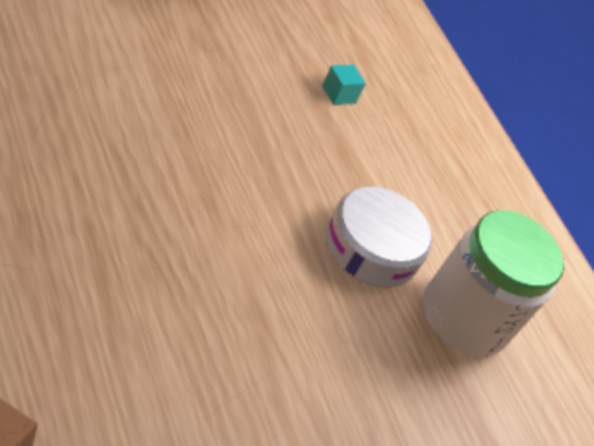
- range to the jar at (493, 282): 66.6 centimeters
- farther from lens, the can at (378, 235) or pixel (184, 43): pixel (184, 43)
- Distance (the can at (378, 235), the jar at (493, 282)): 10.7 centimeters
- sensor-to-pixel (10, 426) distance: 49.1 centimeters
